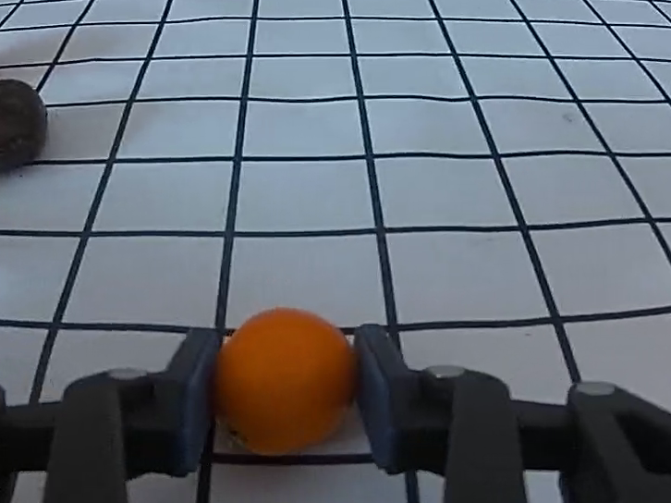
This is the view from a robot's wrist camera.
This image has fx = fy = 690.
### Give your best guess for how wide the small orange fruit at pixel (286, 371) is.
around 0.029 metres

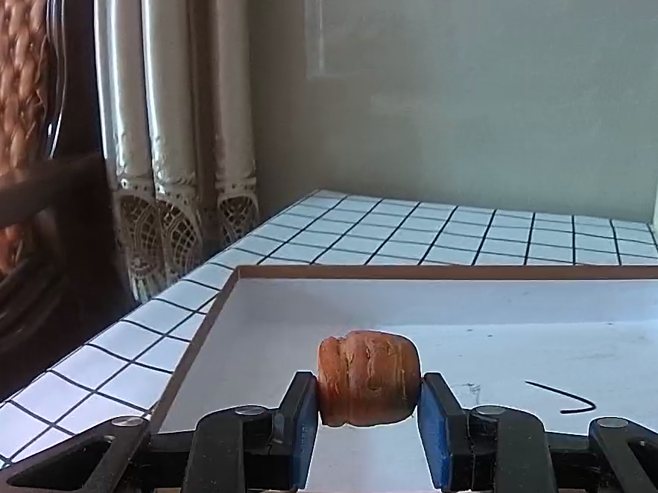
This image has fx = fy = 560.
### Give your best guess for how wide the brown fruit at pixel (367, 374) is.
around 0.027 metres

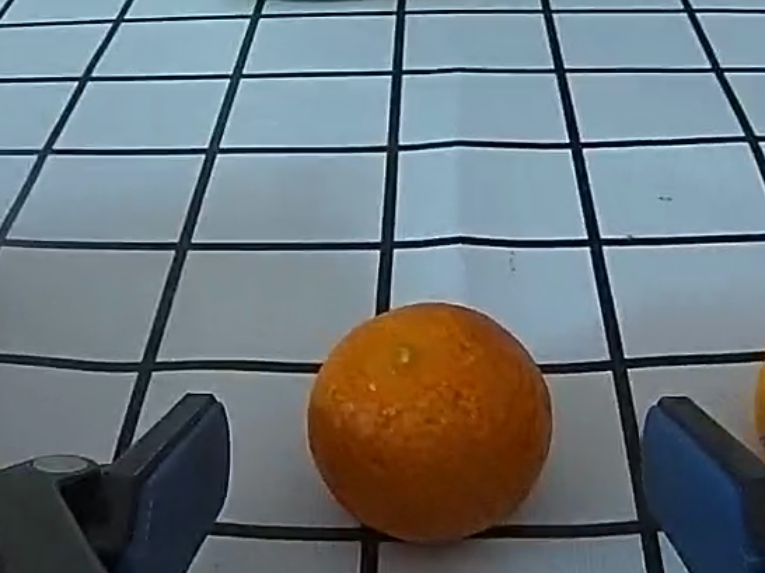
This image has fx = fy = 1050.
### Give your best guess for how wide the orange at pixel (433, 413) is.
around 0.038 metres

